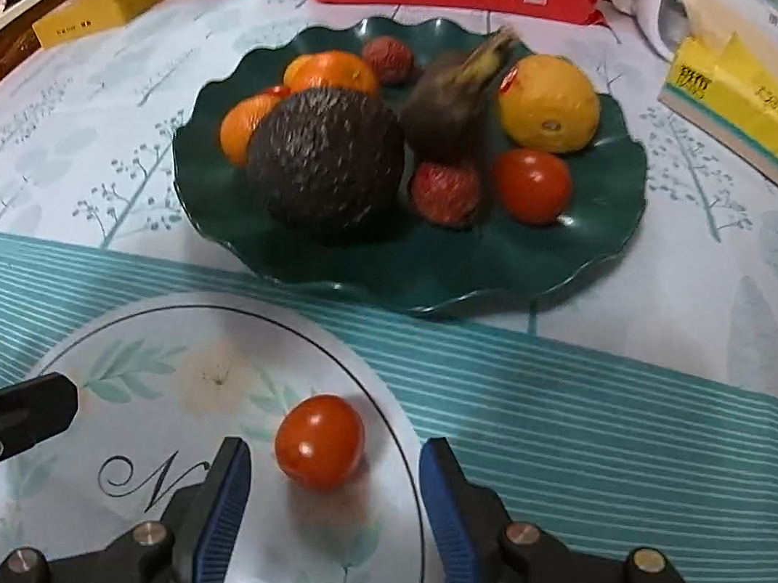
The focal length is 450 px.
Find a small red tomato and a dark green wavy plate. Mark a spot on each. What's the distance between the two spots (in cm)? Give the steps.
Small red tomato: at (320, 441), depth ~ 12.6 cm
Dark green wavy plate: at (588, 240), depth ~ 15.6 cm
Offset across the image ~ 12.7 cm
Depth offset = 15.6 - 12.6 = 3.0 cm
Distance = sqrt(offset across the image**2 + depth offset**2) = sqrt(12.7**2 + 3.0**2) = 13.0 cm
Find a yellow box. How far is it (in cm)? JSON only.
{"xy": [101, 11], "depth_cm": 39.8}
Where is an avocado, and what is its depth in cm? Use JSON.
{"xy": [326, 164], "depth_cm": 14.6}
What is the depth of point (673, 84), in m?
0.214
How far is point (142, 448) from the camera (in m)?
0.155
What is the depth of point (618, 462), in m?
0.132
